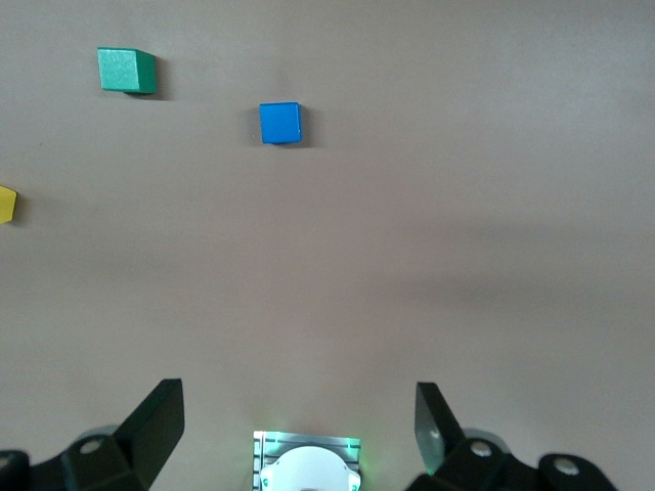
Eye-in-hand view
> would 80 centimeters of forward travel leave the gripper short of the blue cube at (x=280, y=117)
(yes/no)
No.
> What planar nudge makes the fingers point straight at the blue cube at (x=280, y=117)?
Left 4.8 centimeters, up 18.3 centimeters.
